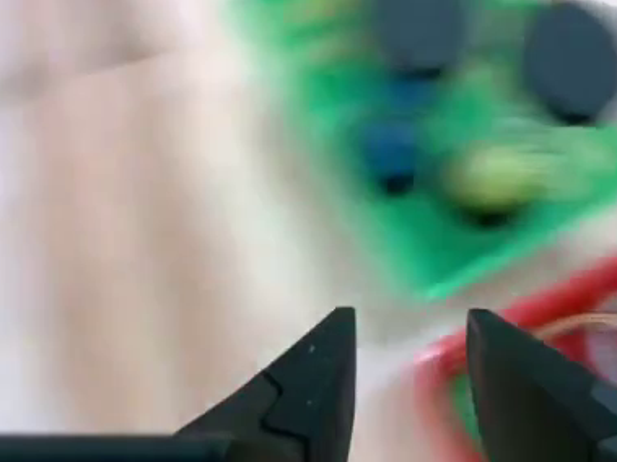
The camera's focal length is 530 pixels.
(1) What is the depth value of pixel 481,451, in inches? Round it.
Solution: Roughly 8 inches from the viewpoint.
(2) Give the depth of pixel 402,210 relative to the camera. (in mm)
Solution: That's 246 millimetres.
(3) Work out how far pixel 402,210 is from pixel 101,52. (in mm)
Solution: Approximately 173 millimetres.
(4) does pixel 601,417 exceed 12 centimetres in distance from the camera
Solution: No
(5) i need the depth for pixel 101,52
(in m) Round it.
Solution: It's roughly 0.28 metres from the lens.
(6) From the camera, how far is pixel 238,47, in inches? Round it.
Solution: That's 11 inches.
